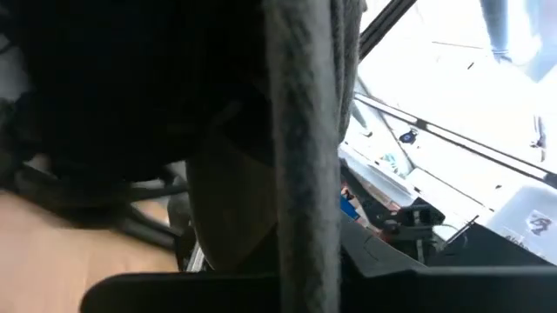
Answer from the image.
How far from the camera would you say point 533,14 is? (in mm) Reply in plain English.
Looks like 1618 mm.
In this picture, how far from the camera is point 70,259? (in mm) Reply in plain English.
Maybe 431 mm.
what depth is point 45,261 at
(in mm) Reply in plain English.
Around 399 mm.
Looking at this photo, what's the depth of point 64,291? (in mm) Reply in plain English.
It's about 386 mm away.
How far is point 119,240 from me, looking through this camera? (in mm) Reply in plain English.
Its depth is about 543 mm.
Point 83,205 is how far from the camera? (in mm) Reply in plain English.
It's about 513 mm away.
